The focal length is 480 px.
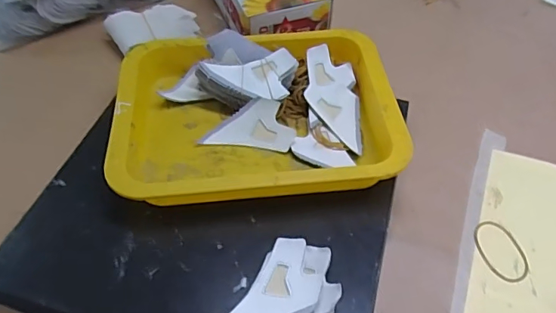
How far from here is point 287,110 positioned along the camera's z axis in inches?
18.54

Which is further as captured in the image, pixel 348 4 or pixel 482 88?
pixel 348 4

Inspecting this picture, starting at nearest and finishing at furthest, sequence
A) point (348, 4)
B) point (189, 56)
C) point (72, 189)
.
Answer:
point (72, 189), point (189, 56), point (348, 4)

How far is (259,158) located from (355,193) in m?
0.09

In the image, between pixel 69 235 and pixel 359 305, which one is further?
pixel 69 235

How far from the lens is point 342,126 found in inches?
17.91

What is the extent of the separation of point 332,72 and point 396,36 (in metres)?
0.15

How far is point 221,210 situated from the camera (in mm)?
404

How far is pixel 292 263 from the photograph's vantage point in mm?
349

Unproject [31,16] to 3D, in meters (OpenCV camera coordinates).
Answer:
(-0.292, -0.166, 0.563)

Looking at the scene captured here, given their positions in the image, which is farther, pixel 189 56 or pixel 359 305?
pixel 189 56

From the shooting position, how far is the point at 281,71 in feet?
1.49

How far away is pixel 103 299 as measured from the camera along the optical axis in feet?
1.17

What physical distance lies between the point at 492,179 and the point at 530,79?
15.8cm

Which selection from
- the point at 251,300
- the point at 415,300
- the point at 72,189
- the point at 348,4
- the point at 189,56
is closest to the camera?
the point at 251,300

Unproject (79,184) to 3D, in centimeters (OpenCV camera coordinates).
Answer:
(-17.6, 2.5, 42.2)

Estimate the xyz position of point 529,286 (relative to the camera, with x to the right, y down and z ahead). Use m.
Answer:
(0.203, 0.105, 0.384)

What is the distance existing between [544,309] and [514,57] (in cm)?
31.1

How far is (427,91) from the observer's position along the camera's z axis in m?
0.53

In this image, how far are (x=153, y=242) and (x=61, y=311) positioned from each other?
0.08 m

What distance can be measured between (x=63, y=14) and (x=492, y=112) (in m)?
0.51

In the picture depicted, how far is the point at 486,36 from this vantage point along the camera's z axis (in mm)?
589

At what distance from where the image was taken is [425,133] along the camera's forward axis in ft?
1.62
